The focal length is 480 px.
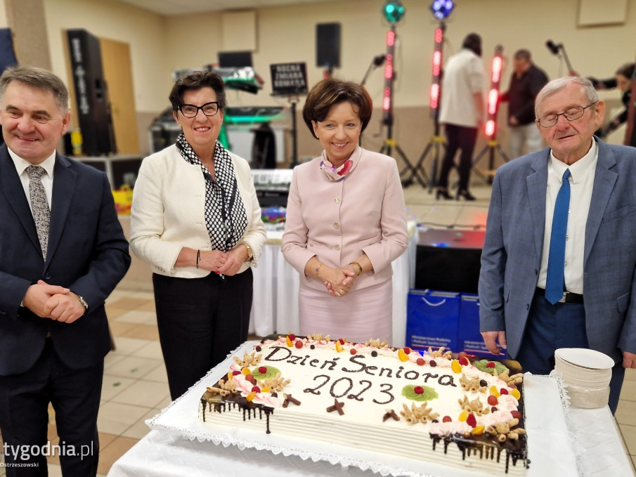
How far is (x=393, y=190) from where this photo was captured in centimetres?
178

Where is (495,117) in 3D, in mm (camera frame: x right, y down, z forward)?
(2730, -1866, 7535)

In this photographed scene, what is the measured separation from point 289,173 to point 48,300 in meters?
2.59

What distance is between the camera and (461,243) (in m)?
3.12

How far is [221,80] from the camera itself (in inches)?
66.8

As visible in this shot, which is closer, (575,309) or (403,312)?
(575,309)

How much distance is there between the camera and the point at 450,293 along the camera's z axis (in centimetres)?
290

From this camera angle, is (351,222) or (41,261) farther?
(351,222)

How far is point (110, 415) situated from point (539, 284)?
2.25 metres

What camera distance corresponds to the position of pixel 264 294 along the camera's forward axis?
131 inches

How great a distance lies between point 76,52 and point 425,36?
18.7 feet

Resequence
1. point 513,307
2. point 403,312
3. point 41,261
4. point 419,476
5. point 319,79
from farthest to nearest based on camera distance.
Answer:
point 319,79, point 403,312, point 513,307, point 41,261, point 419,476

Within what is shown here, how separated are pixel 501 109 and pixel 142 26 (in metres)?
7.03

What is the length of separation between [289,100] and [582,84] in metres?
3.40

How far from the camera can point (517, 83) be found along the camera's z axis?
699 cm

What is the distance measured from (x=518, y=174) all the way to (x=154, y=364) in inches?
102

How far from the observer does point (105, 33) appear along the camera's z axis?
8.51 meters

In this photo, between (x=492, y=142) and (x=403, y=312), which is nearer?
(x=403, y=312)

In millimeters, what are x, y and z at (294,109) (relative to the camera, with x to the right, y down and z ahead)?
(-218, -1174, 4374)

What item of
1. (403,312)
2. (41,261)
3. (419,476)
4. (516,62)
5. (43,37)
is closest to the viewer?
(419,476)

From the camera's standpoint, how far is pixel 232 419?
1.11 m

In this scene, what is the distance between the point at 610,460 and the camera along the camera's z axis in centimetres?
106

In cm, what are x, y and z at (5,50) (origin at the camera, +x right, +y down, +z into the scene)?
(-306, -184, 463)
